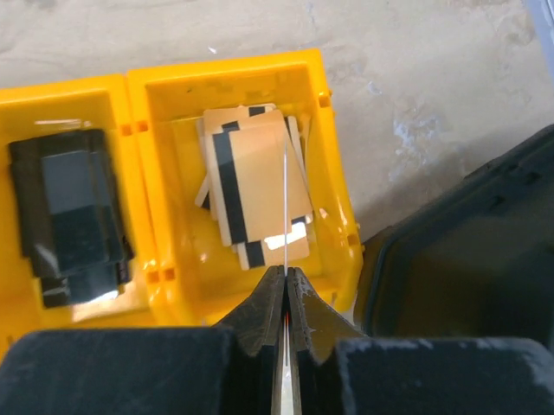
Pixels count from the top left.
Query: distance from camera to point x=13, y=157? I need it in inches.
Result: 10.6 inches
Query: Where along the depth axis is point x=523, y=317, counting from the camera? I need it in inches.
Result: 4.7 inches
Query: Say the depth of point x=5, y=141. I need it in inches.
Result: 10.4 inches
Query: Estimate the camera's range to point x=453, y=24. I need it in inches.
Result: 12.8 inches
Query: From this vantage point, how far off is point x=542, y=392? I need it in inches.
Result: 1.1 inches
